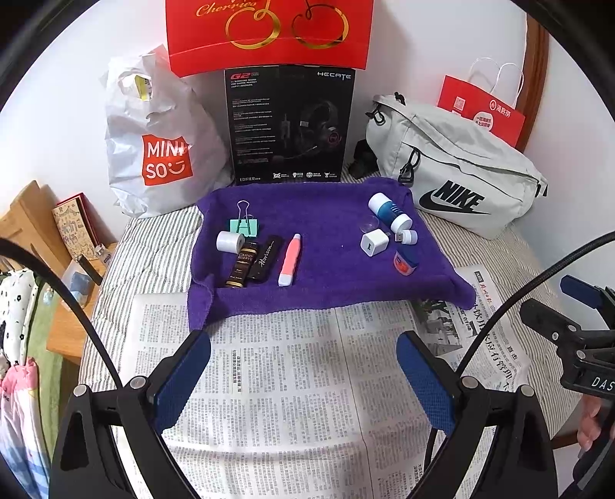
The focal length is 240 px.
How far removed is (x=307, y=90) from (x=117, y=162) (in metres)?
0.34

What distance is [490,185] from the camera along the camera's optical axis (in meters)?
0.31

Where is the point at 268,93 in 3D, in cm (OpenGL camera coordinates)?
(-5.8, 27.8, -29.8)

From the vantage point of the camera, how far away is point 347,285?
255mm

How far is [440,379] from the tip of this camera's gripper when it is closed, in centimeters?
8.0

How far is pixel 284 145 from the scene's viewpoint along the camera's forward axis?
381mm

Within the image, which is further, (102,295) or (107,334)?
(102,295)

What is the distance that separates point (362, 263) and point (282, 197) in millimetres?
173

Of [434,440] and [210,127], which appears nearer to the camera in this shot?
[434,440]

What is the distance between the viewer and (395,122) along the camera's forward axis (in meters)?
0.32

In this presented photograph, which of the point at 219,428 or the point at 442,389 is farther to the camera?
the point at 219,428

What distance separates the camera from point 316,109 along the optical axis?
332 mm

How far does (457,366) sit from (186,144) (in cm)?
46.9

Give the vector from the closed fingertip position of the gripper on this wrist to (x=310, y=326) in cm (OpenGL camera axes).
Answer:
(0.7, -3.3, -13.5)

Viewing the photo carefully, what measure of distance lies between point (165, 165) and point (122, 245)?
0.17 meters

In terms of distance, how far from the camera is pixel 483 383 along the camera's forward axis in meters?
0.20

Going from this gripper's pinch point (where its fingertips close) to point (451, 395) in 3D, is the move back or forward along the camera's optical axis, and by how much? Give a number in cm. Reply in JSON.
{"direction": "back", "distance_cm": 7.1}

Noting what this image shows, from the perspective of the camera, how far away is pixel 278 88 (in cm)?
29.3

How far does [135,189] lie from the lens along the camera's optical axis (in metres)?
0.32

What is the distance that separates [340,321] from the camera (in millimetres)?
270

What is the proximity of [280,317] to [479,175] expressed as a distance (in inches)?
16.17

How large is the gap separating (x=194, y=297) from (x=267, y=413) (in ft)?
0.48

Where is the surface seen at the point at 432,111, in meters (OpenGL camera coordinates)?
(0.223, 0.271, -0.298)

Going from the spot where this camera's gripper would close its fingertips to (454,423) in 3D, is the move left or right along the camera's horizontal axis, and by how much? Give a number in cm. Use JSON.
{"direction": "right", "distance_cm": 4.8}

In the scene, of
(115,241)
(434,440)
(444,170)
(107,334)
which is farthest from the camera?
(115,241)

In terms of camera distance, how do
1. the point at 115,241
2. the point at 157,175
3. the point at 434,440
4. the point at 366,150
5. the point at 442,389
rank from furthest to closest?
the point at 115,241, the point at 366,150, the point at 157,175, the point at 434,440, the point at 442,389

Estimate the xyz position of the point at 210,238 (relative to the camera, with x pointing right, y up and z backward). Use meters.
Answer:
(-0.130, 0.041, -0.308)
